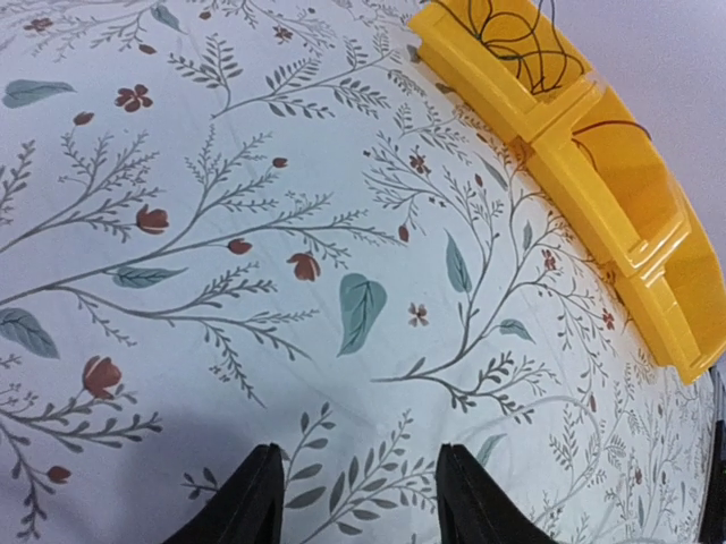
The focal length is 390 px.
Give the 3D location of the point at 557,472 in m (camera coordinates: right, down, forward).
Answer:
(0.096, 0.099, 0.153)

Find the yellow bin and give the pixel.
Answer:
[635,217]

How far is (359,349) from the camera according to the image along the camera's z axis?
13.2 cm

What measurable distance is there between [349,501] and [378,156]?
0.492 feet

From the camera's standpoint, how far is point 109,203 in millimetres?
109

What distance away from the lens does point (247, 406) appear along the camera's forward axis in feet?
0.346

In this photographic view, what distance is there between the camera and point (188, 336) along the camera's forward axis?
10.6cm

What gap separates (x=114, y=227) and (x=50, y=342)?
4.2 centimetres

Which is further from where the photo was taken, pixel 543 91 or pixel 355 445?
pixel 543 91

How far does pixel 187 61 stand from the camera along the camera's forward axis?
0.152 metres

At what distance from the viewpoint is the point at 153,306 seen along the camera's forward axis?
0.340ft

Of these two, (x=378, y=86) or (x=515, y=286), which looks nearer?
(x=515, y=286)

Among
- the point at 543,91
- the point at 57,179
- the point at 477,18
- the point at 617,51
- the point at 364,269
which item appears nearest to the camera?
the point at 57,179

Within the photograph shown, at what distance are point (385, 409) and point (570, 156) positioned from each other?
0.206 meters

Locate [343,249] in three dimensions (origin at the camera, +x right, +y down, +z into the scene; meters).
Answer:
(-0.006, -0.007, 0.149)

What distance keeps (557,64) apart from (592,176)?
0.166m

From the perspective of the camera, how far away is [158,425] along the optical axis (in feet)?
0.295

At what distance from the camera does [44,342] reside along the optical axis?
8.2cm
